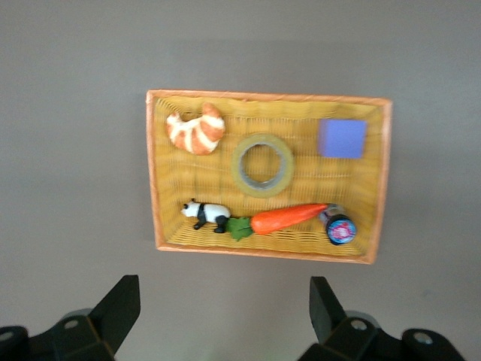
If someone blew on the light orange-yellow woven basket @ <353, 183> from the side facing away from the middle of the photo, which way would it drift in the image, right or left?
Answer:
Left
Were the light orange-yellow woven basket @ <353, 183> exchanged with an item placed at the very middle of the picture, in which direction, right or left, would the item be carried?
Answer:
Right
